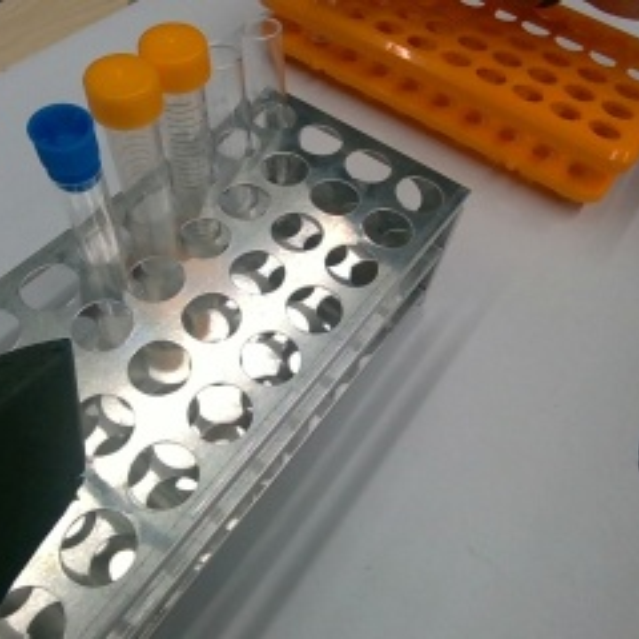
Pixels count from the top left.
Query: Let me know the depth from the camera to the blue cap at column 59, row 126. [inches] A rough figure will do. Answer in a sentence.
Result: The camera is separated from the blue cap at column 59, row 126 by 6 in.
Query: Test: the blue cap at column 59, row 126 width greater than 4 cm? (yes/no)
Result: no
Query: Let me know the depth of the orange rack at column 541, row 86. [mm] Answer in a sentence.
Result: Measured from the camera, the orange rack at column 541, row 86 is 318 mm away.
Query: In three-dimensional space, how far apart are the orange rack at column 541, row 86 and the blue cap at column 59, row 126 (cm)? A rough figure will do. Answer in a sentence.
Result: A straight line from the orange rack at column 541, row 86 to the blue cap at column 59, row 126 would be 27 cm long.
